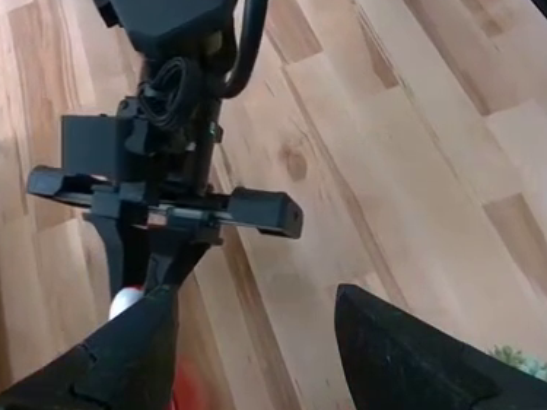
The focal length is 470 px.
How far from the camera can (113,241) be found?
0.283 meters

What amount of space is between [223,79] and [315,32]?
23.3 centimetres

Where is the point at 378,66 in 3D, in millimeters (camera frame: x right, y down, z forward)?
(92, -124, 442)

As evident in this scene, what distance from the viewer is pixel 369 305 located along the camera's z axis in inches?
3.71

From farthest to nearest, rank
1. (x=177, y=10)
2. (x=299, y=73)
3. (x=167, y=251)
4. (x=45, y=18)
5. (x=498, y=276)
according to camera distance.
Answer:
(x=45, y=18), (x=299, y=73), (x=498, y=276), (x=167, y=251), (x=177, y=10)

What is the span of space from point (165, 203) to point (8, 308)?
211mm

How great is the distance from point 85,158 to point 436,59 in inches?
13.01

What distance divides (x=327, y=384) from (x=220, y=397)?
7.7 cm

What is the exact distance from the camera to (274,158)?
1.358 ft

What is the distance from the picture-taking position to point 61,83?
47.2 cm

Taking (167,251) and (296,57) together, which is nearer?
(167,251)

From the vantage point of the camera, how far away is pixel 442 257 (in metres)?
0.367

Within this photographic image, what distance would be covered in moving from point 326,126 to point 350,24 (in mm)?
115

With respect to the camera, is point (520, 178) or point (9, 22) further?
point (9, 22)

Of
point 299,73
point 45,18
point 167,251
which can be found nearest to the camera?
point 167,251

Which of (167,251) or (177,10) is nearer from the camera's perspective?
(177,10)

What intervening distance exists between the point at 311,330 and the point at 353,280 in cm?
5.0

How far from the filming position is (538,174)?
0.387 metres

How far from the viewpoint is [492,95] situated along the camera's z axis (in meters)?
0.420

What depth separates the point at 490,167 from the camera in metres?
0.394

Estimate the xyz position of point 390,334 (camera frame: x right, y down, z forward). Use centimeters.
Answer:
(1.9, 2.2, 8.2)

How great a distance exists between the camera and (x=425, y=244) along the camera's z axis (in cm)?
37.2

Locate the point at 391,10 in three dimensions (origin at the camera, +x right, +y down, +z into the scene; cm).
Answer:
(10.9, -18.2, 46.6)
